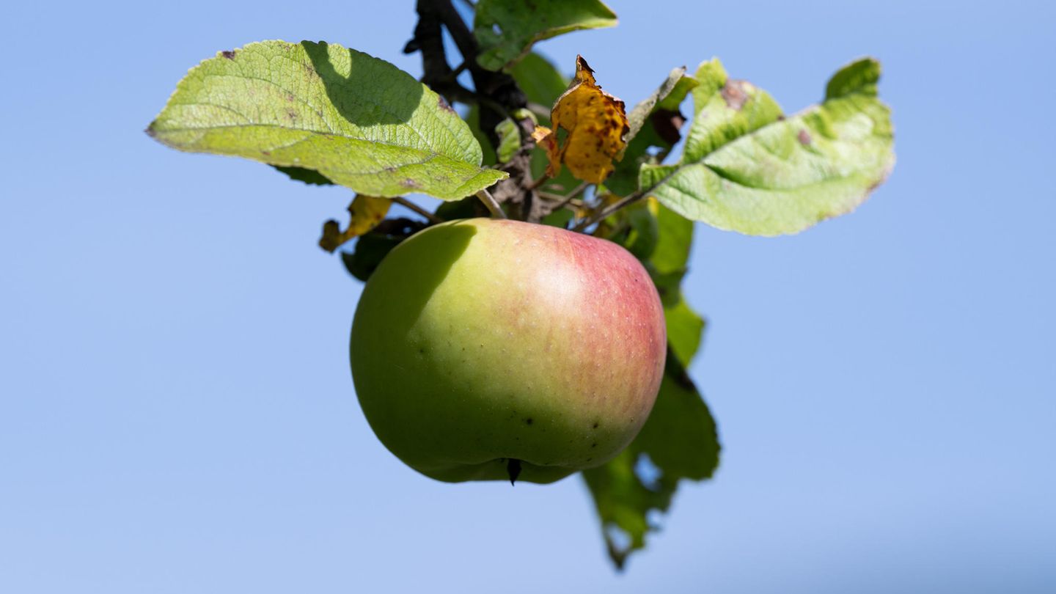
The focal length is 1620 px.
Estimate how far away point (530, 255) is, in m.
0.367
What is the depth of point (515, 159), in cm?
40.3
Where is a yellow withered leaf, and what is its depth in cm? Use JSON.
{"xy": [590, 127], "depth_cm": 38.7}
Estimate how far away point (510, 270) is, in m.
0.364
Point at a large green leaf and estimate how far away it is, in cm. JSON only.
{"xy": [324, 121], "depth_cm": 34.7}
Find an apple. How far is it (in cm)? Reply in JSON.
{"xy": [507, 350], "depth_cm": 36.0}
